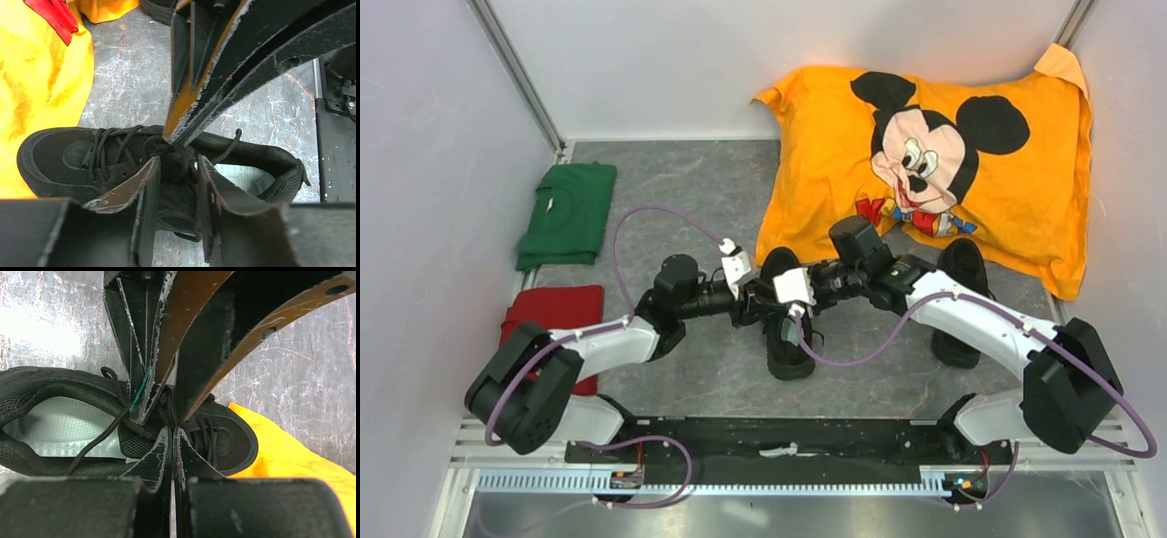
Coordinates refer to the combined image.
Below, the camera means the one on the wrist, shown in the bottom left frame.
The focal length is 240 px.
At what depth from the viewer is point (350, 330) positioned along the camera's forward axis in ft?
1.586

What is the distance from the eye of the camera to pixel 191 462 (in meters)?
0.095

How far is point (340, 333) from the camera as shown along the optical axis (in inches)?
18.36

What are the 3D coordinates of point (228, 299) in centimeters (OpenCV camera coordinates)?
(2.4, -5.0, 11.6)

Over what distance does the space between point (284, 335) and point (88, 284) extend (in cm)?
30.3

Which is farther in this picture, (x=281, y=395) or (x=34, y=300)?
(x=281, y=395)

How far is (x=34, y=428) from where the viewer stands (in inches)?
7.44

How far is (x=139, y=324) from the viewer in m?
0.125

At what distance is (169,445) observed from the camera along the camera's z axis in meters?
0.117

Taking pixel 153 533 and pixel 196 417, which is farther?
pixel 196 417

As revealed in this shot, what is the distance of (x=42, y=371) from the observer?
0.173 metres

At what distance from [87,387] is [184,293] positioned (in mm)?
112

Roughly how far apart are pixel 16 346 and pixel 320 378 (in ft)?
1.504

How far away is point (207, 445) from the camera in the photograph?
0.225 meters

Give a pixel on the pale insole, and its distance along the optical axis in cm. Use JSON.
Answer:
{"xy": [53, 427], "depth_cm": 19.6}

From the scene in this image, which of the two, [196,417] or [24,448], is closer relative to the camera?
[24,448]

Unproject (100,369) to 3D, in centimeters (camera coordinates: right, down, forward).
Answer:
(-7.8, -3.6, 24.6)

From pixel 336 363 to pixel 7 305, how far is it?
20.29 inches
